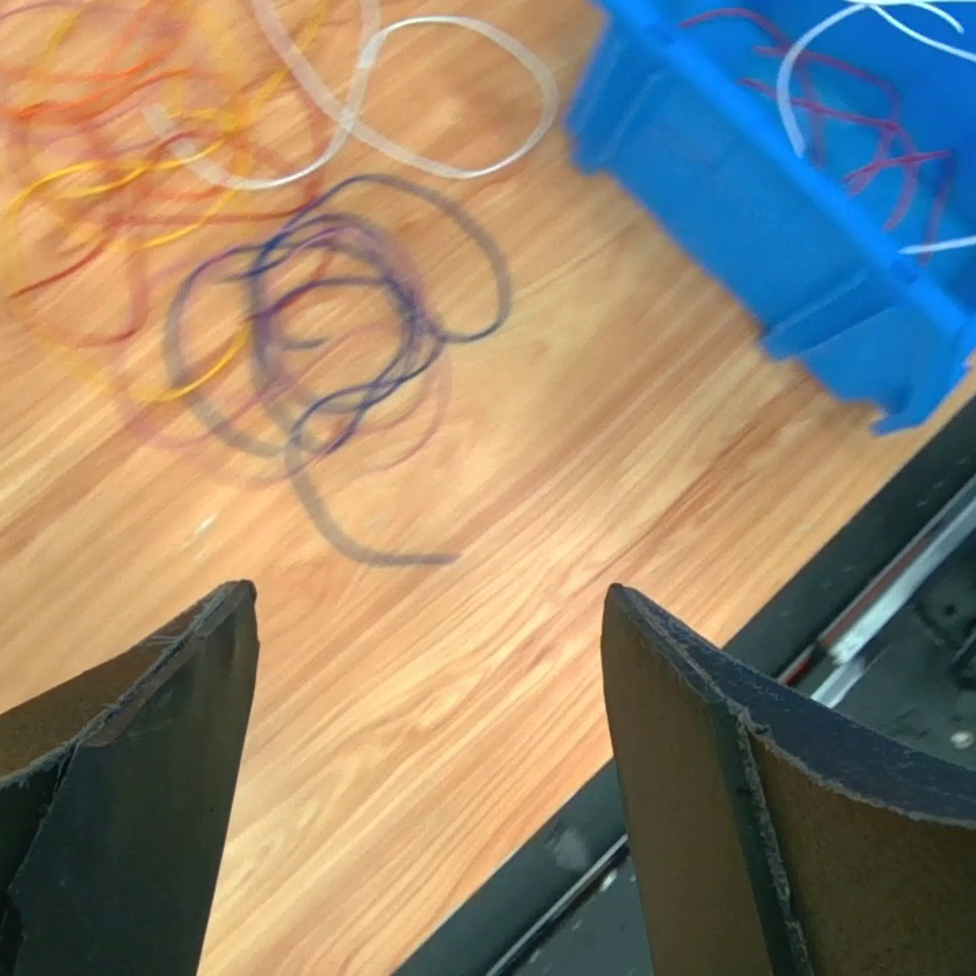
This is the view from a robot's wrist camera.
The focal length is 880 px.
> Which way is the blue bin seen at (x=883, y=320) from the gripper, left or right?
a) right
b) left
a
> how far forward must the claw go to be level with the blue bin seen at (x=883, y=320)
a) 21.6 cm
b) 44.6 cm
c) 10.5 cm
a
